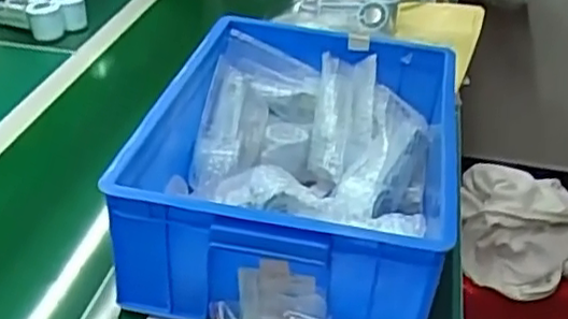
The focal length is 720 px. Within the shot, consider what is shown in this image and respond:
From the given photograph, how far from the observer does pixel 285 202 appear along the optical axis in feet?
2.85

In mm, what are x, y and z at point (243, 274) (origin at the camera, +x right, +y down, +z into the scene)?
(-41, 117, 735)

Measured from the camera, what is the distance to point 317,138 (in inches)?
38.17

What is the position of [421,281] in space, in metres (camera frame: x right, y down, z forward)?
(0.133, 0.119, 0.696)

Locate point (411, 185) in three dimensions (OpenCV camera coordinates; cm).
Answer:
(16.3, 3.3, 91.5)

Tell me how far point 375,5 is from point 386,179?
1.509 feet

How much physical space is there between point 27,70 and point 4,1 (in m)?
0.19

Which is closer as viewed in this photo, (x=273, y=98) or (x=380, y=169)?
(x=380, y=169)

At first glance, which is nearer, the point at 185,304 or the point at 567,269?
the point at 185,304

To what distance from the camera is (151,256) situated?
74.1 cm

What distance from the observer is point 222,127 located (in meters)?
0.98

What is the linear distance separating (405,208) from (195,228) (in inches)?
12.46

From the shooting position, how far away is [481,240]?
3.694 feet

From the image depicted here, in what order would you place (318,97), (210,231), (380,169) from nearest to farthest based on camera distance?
(210,231), (380,169), (318,97)

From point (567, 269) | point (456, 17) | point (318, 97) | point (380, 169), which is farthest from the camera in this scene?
point (456, 17)

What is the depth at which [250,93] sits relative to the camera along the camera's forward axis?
1.04m

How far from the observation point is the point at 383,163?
87.8 cm

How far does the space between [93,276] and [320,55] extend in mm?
418

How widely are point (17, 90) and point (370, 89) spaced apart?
2.050ft

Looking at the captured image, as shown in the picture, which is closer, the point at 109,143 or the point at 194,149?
the point at 194,149

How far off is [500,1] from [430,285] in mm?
1049

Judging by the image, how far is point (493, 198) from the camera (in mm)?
1148

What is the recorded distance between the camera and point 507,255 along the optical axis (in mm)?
1124
